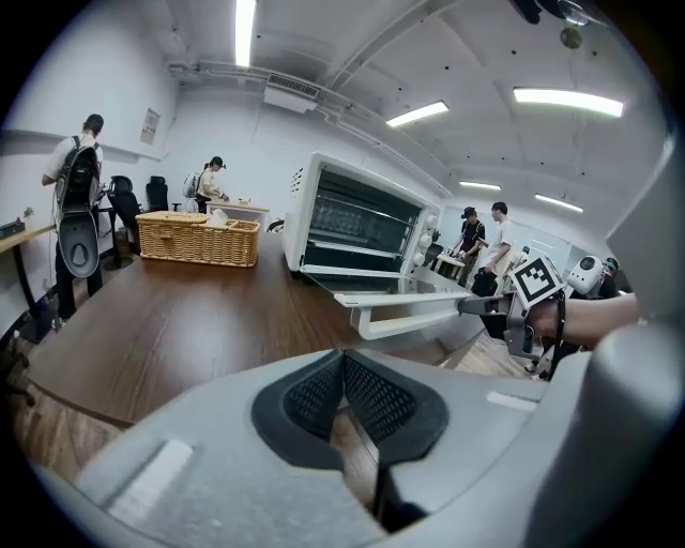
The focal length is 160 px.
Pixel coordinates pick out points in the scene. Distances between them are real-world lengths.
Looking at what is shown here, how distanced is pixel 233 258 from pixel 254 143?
11.583ft

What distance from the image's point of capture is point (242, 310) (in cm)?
22.2

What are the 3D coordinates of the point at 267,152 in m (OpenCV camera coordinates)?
(-1.443, -2.383, 2.589)

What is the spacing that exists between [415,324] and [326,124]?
4194 mm

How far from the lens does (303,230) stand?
1.058 ft

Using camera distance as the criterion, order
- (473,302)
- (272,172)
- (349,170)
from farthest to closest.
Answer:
(272,172) > (349,170) > (473,302)

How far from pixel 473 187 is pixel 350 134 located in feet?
13.998

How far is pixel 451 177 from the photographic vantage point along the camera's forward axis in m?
4.278

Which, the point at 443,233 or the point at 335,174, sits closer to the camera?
the point at 335,174

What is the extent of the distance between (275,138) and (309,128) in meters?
0.753

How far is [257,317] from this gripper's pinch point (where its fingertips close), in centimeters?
17.1

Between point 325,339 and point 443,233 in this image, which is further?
point 443,233

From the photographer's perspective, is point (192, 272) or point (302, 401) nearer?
point (302, 401)

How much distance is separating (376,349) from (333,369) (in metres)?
0.148

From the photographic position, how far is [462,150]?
9.435ft

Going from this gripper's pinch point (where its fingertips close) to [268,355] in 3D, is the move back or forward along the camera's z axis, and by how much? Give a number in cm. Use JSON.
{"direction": "forward", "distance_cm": 5.8}

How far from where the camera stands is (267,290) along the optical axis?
0.959ft

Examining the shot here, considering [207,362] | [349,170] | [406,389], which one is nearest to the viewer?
[406,389]

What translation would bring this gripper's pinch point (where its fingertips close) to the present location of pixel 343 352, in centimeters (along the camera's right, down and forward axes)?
(-0.6, 0.0, -0.9)

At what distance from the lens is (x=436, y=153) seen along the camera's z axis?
3.496 m

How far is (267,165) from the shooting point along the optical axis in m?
2.696

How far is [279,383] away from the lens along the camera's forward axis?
2.60 inches

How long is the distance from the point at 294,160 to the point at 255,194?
1074mm

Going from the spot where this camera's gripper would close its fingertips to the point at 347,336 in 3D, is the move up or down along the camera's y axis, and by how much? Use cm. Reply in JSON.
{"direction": "down", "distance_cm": 4.2}

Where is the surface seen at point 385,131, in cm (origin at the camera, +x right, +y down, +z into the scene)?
(107.0, -334.8, 300.1)

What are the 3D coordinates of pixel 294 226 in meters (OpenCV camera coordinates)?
(-0.094, -0.097, 0.319)

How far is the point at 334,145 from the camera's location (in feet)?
9.951
